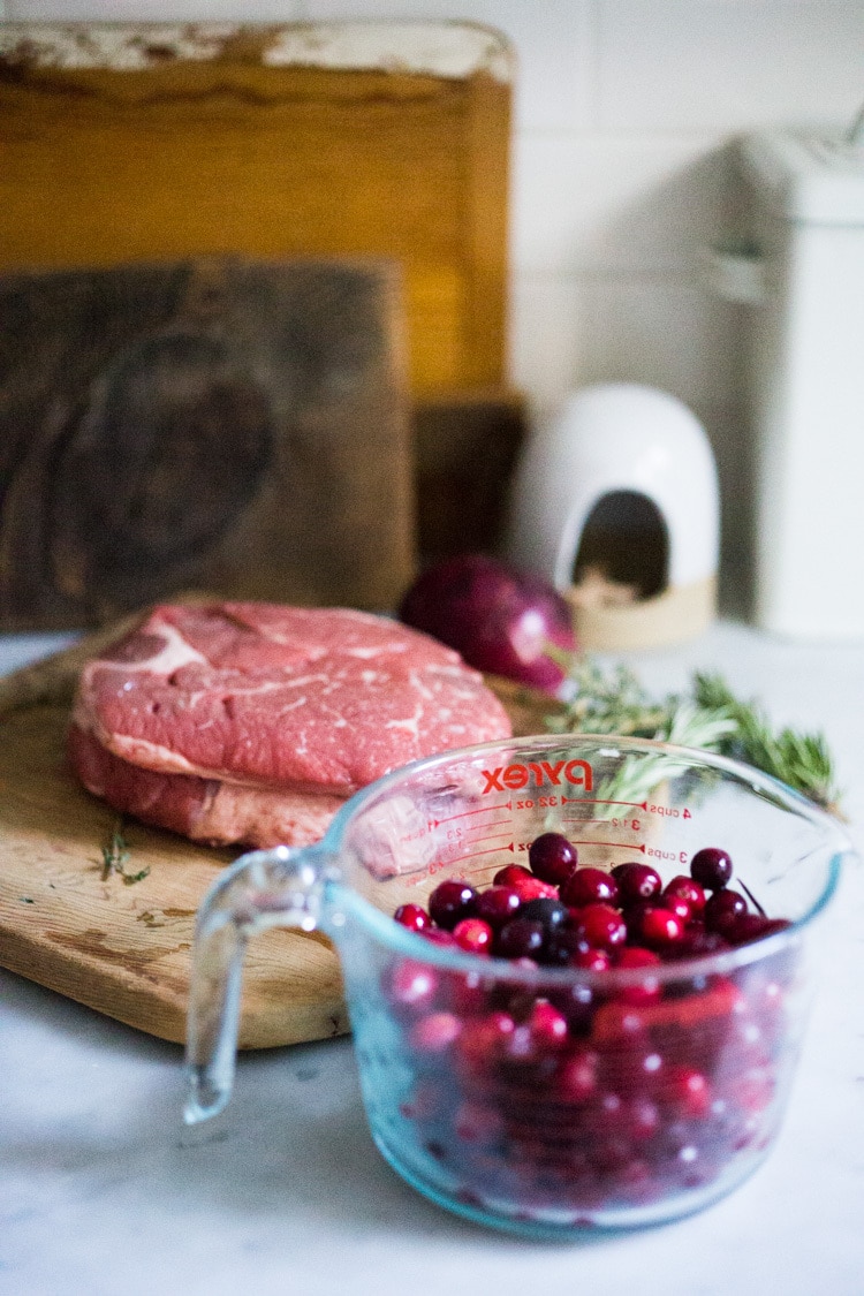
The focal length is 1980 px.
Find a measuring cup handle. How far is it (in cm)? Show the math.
Position in the image: (226, 949)
Edge pixels: (184, 1118), (285, 848)
Span in the image = sqrt((285 - 184)^2 + (1118 - 848)^2) = 288 px
Real span ≈ 8.9 cm
Depth = focal length * real span / span in the image = 1980 * 8.9 / 288 = 61.2 cm
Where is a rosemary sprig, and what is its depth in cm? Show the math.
Position in the image: (692, 728)
Edge pixels: (568, 692), (832, 767)
Span in the image = sqrt((832 - 568)^2 + (767 - 692)^2) = 274 px
Real span ≈ 12.2 cm
Depth = focal length * real span / span in the image = 1980 * 12.2 / 274 = 88.2 cm
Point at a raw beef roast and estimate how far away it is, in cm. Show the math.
Position in the image: (267, 715)
Edge pixels: (69, 739), (489, 692)
Span in the image = sqrt((489 - 69)^2 + (739 - 692)^2) = 423 px
Real span ≈ 17.4 cm
Depth = focal length * real span / span in the image = 1980 * 17.4 / 423 = 81.4 cm
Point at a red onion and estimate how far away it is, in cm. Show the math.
Position in the image: (493, 619)
Edge pixels: (415, 582), (571, 652)
Span in the image = sqrt((571 - 415)^2 + (652 - 582)^2) = 171 px
Real span ≈ 8.6 cm
Depth = focal length * real span / span in the image = 1980 * 8.6 / 171 = 99.6 cm
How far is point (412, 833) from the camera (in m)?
0.72
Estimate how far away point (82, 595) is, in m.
1.07
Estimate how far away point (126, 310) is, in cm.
103.3
